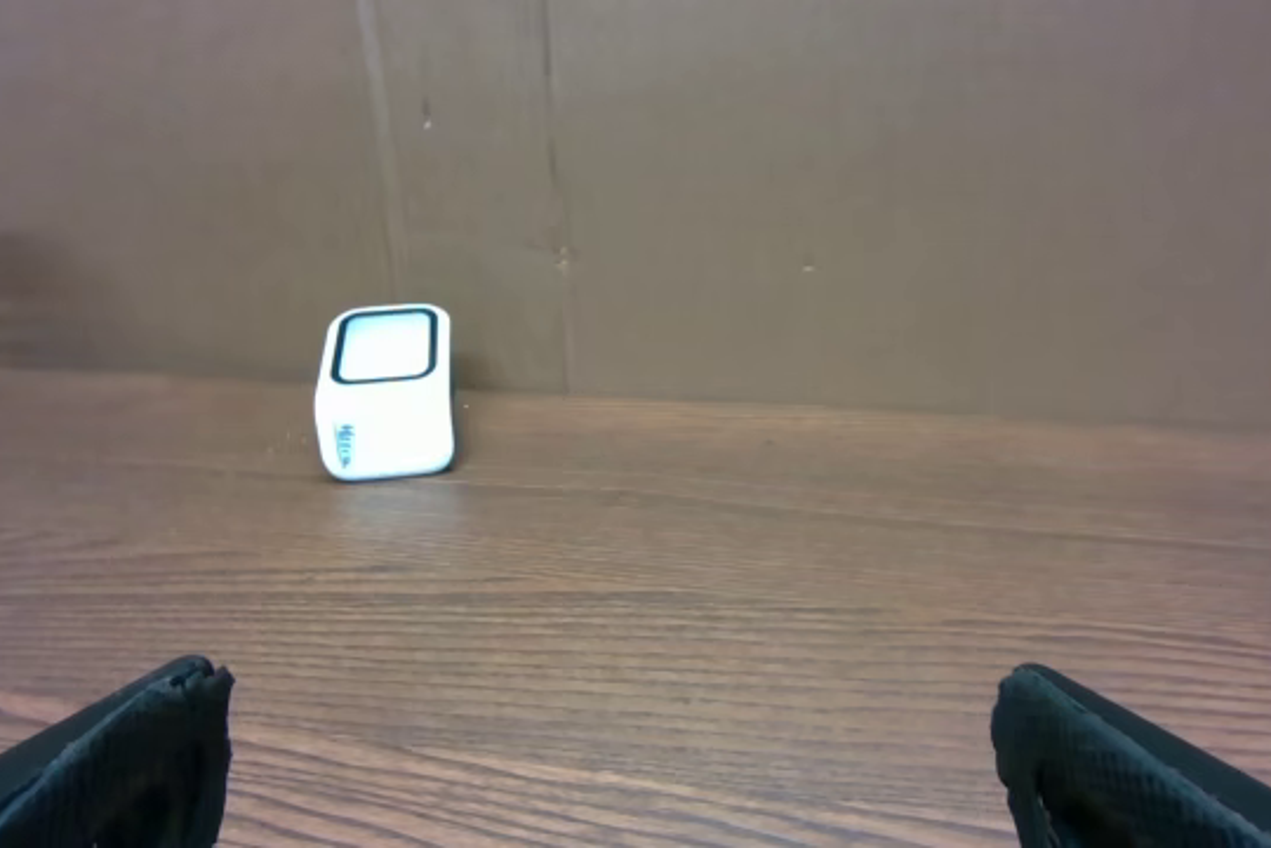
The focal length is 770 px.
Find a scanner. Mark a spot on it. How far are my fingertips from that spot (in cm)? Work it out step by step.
Where the fingertips would meet: pixel (629, 701), depth: about 9.5 cm
Scanner: pixel (387, 389), depth: about 51.7 cm
Forward = object depth - fingertip depth = 51.7 - 9.5 = 42.2 cm
Right of the fingertips: about -16.5 cm
Down from the fingertips: about -5.6 cm
Total distance = sqrt(forward^2 + right^2 + down^2) = sqrt(42.2^2 + (-16.5)^2 + (-5.6)^2) = 45.7 cm
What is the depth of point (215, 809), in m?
0.09
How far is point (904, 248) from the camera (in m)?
0.56
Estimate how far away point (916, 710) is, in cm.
33.2
